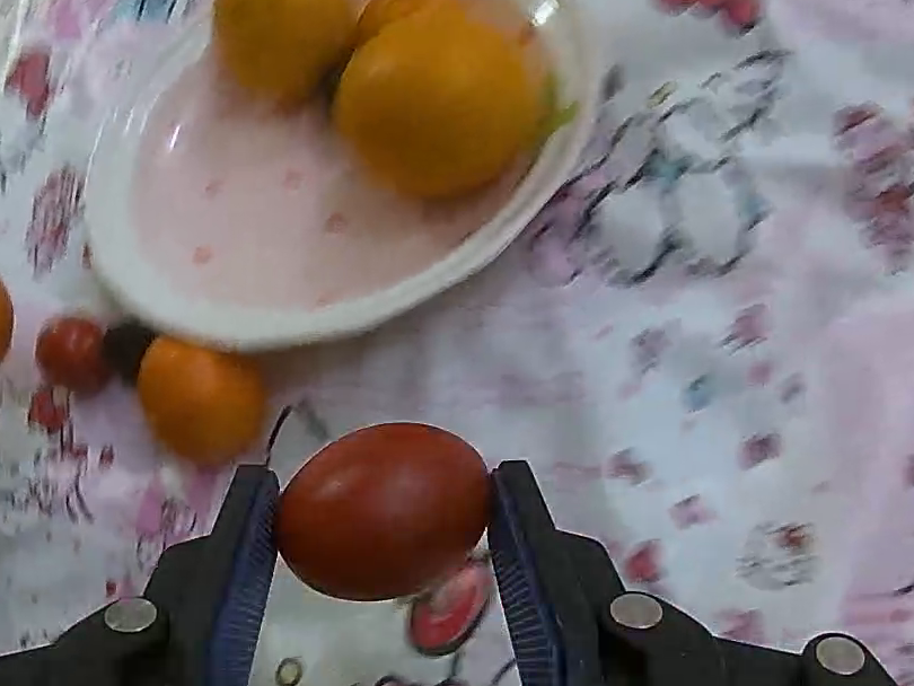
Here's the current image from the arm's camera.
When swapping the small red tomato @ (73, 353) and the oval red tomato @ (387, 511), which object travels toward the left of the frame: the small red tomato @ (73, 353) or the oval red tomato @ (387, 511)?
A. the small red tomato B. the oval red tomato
B
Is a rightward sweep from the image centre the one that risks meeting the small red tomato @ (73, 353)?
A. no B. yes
A
